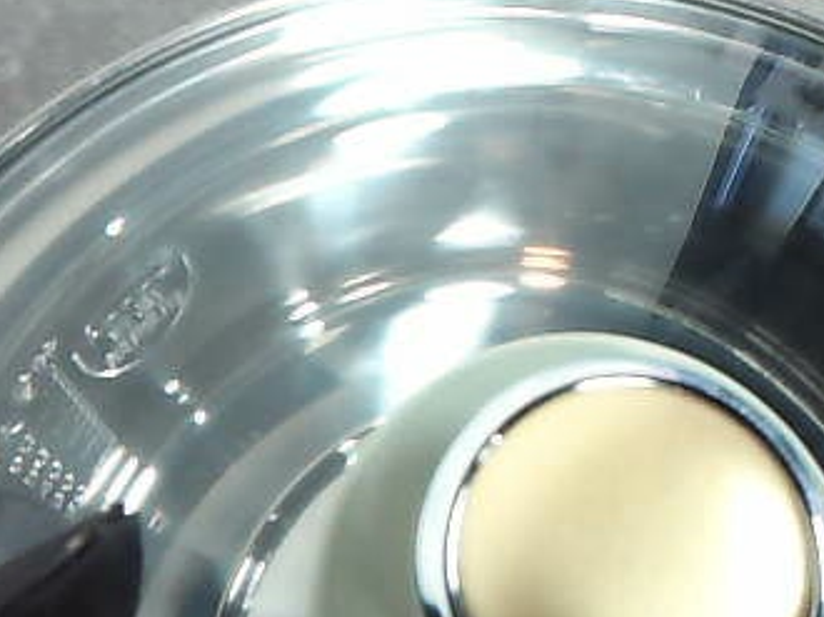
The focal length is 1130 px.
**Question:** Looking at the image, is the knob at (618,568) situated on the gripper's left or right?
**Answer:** right

